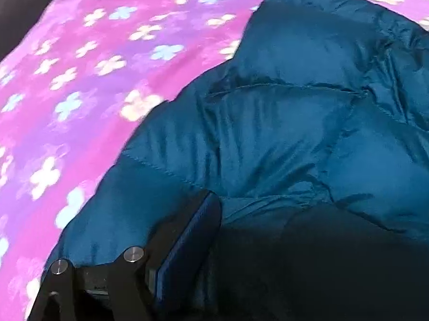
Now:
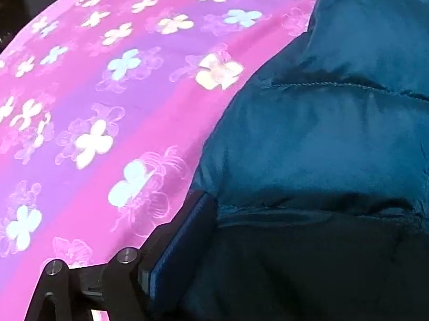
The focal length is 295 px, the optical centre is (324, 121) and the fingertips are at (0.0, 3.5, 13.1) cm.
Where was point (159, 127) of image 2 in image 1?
[92, 158]
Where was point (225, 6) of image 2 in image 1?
[153, 43]
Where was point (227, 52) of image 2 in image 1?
[148, 86]
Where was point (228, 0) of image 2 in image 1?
[156, 37]
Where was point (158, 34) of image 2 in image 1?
[96, 75]
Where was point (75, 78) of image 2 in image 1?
[30, 122]
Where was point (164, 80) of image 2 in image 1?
[99, 117]
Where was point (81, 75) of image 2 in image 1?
[35, 119]
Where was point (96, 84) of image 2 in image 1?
[46, 126]
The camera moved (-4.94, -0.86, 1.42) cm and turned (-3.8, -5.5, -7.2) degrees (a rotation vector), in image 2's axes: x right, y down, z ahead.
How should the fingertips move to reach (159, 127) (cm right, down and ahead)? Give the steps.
Same point in image 1: (92, 158)
Lens distortion: too large to triangulate
Depth by eye ≈ 17.4 cm
Right of the camera ≈ -11.1 cm
Down from the camera ≈ 0.4 cm
Offset = (right, down, depth) − fingertips = (-11.1, 0.4, 17.4) − (0.0, 3.5, 13.1) = (-11.1, -3.1, 4.3) cm
Between the fingers? no
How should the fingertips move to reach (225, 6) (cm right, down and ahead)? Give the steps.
Same point in image 1: (153, 43)
Lens distortion: too large to triangulate
Depth by eye ≈ 28.2 cm
Right of the camera ≈ -10.5 cm
Down from the camera ≈ -12.1 cm
Offset = (right, down, depth) − fingertips = (-10.5, -12.1, 28.2) − (0.0, 3.5, 13.1) = (-10.5, -15.6, 15.1) cm
Between the fingers? no
